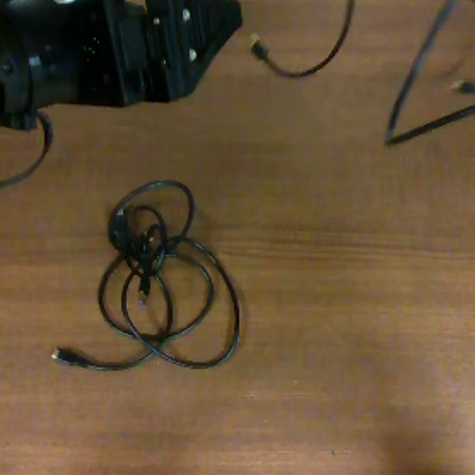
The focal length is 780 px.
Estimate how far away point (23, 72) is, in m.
0.390
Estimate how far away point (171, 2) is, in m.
0.400
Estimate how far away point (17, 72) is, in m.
0.388
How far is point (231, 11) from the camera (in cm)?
45.4
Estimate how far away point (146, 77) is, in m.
0.422
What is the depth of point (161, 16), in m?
0.396
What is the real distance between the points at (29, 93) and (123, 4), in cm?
6.6
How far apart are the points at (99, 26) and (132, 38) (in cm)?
11.9
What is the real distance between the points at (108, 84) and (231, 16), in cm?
9.0
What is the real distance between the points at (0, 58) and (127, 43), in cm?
14.9
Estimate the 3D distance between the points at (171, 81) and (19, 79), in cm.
7.7
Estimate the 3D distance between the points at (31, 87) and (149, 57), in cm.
6.4
